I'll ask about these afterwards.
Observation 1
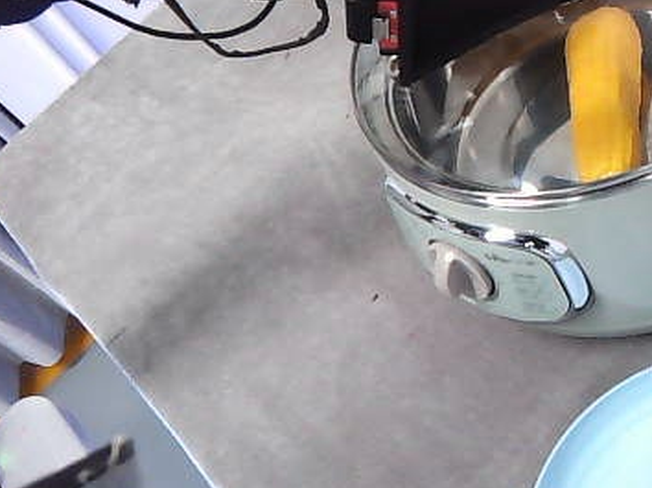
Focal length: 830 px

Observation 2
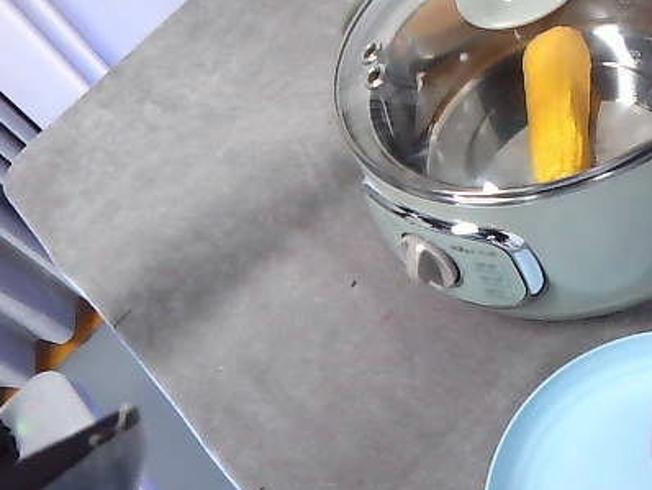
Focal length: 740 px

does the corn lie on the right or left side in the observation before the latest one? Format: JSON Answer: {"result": "right"}
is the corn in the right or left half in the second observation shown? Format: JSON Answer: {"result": "right"}
